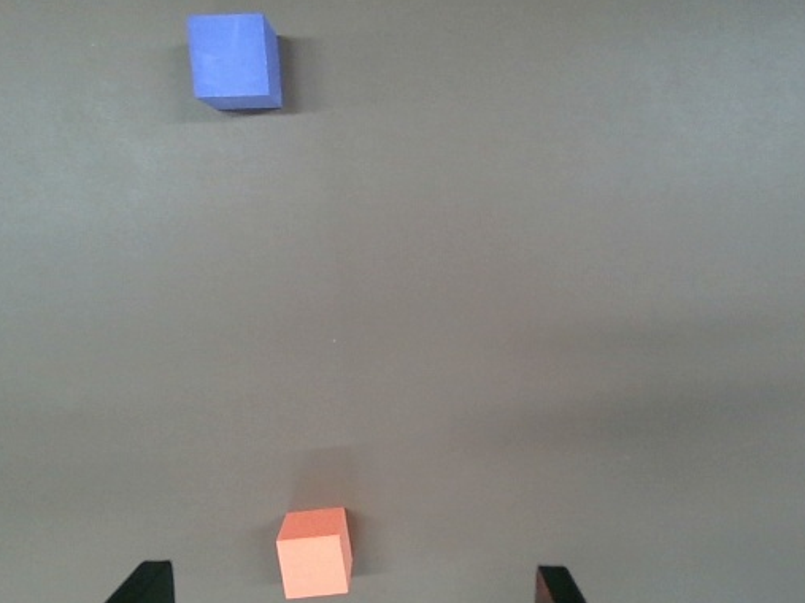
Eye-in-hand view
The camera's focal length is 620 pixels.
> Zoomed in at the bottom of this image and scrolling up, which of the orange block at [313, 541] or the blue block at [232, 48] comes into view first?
the orange block
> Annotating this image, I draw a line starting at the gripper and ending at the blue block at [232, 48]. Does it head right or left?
left
